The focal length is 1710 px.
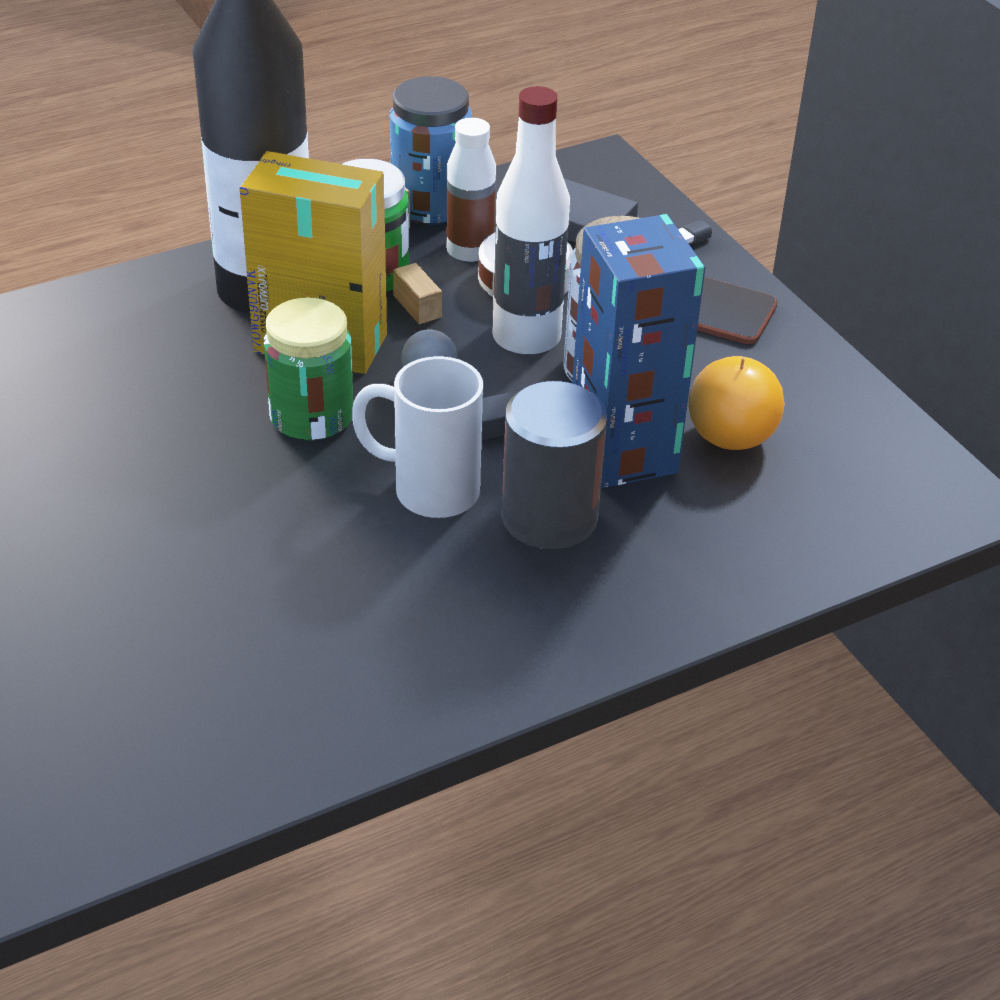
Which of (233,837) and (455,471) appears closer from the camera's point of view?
(233,837)

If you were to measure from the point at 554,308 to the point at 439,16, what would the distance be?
204.1cm

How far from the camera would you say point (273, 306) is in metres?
1.421

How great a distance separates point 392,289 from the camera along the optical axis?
1526 mm

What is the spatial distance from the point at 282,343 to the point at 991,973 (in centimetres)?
103.0

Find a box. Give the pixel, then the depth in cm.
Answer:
(638,341), 125.4 cm

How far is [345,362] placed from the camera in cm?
134.1

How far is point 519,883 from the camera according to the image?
6.072ft

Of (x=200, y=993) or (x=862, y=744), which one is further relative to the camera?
(x=862, y=744)

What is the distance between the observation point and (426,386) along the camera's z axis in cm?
130.6

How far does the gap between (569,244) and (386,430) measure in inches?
10.88

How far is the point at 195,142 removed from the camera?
116.47 inches

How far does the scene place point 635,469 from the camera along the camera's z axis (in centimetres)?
134.3

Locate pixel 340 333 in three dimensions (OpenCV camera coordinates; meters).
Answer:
(-0.123, -0.129, 1.323)

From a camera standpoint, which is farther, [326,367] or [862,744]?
[862,744]

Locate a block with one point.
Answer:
[417, 293]

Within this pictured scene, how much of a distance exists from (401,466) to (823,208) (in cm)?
78.4

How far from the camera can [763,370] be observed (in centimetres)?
135.4

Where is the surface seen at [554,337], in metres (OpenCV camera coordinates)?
(0.047, -0.140, 1.472)
